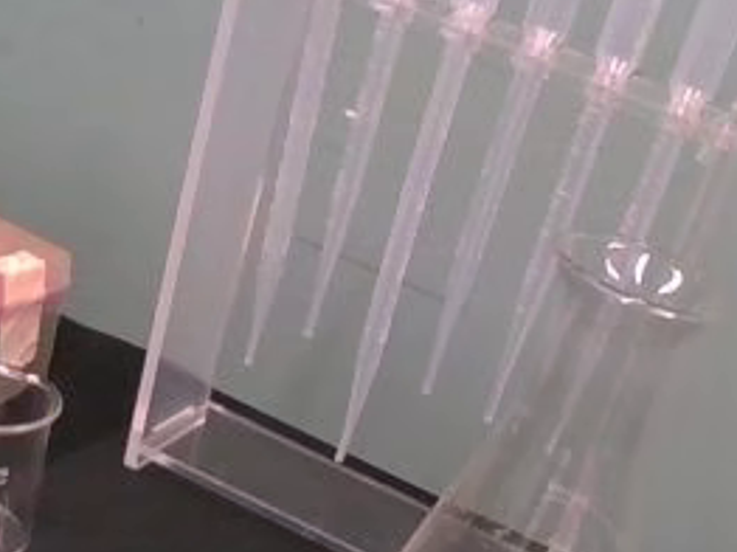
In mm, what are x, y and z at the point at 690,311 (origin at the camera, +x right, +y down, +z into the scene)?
(75, 8, 253)

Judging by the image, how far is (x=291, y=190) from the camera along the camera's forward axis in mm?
393

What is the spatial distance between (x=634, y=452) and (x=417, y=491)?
16.9 centimetres

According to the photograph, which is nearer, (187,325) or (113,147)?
(187,325)

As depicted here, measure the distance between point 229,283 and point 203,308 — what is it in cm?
1.3

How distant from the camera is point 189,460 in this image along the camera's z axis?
0.405m

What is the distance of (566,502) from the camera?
0.280 metres

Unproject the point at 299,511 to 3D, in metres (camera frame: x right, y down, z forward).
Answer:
(-0.024, 0.083, 0.390)

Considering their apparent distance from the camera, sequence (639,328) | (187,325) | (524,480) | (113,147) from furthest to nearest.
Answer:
(113,147), (187,325), (524,480), (639,328)

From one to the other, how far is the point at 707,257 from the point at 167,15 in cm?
37.4

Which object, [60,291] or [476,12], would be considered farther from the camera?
[60,291]

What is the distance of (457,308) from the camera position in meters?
0.365

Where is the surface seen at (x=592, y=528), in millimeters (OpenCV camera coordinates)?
(59, 66, 282)

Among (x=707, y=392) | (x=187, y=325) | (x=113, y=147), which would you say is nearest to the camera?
(x=187, y=325)

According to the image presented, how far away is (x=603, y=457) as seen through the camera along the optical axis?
10.66 inches

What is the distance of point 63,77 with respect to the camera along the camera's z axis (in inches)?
31.13

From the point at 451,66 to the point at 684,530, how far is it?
425 mm

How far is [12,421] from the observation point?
340 millimetres

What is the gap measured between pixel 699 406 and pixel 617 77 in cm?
36.6

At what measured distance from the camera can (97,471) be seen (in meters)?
0.389

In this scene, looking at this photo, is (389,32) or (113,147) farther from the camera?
(113,147)

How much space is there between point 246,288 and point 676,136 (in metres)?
0.189

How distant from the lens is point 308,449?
42.7 cm
